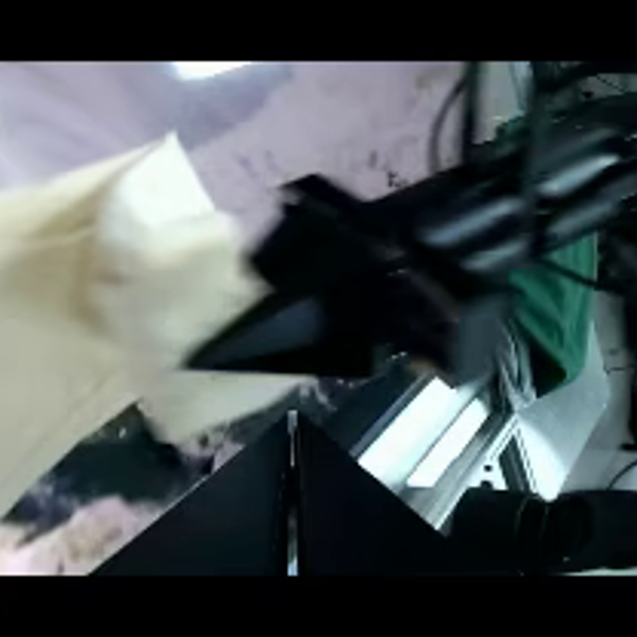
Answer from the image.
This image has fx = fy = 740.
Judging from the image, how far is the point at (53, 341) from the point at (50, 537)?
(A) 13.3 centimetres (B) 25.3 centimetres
(A) 13.3 centimetres
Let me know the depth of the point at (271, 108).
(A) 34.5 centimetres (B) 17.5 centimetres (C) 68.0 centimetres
(C) 68.0 centimetres
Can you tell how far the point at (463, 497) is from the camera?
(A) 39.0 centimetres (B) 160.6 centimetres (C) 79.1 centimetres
(C) 79.1 centimetres
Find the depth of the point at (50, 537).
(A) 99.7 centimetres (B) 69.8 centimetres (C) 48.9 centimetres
(C) 48.9 centimetres
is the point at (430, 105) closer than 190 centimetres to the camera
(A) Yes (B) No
(A) Yes
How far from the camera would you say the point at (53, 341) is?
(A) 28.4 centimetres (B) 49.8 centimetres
(B) 49.8 centimetres
